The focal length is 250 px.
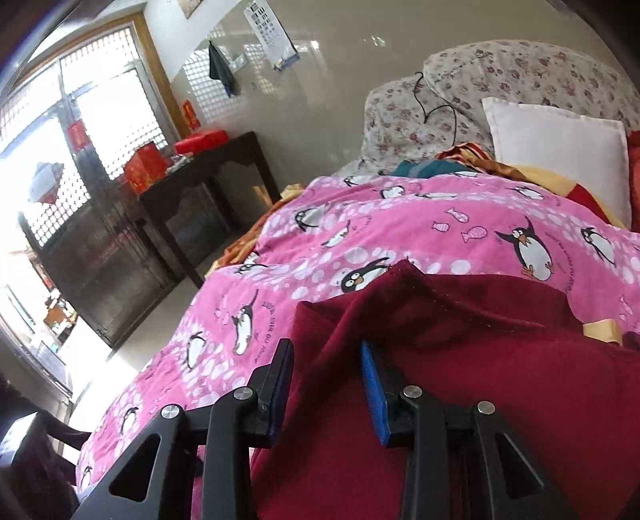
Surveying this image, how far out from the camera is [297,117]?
1114 millimetres

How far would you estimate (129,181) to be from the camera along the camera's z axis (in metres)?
1.263

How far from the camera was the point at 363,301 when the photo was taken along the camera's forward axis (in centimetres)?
10.8

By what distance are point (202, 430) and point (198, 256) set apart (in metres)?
2.305

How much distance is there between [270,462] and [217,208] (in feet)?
7.755

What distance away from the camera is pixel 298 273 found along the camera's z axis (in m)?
0.208

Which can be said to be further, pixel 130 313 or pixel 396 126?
pixel 130 313

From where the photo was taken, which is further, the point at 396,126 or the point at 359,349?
the point at 396,126

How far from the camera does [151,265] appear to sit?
5.759 ft

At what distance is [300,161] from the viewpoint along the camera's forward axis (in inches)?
52.39

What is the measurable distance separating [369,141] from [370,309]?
754mm

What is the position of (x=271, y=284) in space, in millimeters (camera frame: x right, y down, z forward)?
(-45, 1, 214)

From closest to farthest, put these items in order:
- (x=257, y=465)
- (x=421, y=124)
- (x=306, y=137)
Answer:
(x=257, y=465), (x=421, y=124), (x=306, y=137)

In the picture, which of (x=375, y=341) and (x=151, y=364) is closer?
(x=375, y=341)

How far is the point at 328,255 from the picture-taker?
218mm

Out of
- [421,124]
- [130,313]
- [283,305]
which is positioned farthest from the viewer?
[130,313]

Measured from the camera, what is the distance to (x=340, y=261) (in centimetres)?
19.7

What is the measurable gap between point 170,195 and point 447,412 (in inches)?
55.78

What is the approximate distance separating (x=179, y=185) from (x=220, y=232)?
1110 millimetres

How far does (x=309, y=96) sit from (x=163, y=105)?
4.985 feet

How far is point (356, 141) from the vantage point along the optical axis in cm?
103.2

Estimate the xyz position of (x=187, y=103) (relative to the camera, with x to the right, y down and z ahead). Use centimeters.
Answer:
(-112.5, -151.0, 141.7)

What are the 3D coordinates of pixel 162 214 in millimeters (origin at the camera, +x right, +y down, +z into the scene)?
(-838, -367, 1065)
